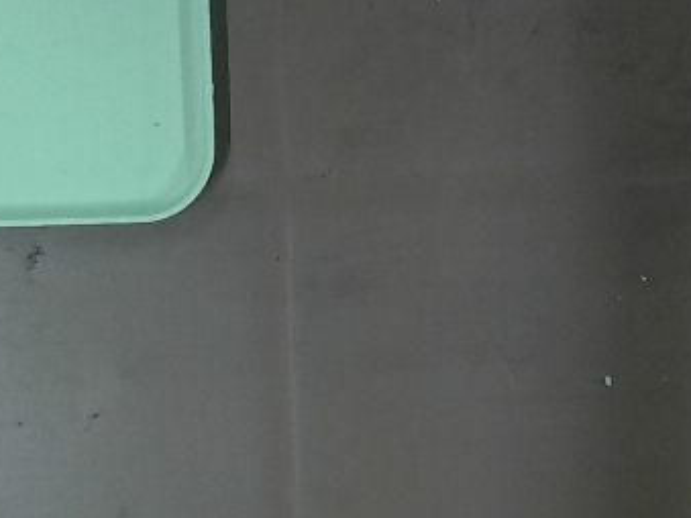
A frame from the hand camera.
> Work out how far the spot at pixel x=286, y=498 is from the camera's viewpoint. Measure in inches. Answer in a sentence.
The spot at pixel x=286, y=498 has a depth from the camera of 18.3 in.
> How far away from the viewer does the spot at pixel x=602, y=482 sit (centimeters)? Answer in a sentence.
From where the picture was taken, the spot at pixel x=602, y=482 is about 48.1 cm away.
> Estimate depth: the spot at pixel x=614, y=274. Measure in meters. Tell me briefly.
The spot at pixel x=614, y=274 sits 0.470 m from the camera.
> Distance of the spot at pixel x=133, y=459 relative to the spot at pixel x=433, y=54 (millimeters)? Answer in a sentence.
The straight-line distance between the spot at pixel x=433, y=54 and the spot at pixel x=133, y=459 is 243 mm.
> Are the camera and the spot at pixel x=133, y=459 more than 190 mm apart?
yes
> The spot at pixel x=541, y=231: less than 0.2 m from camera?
no
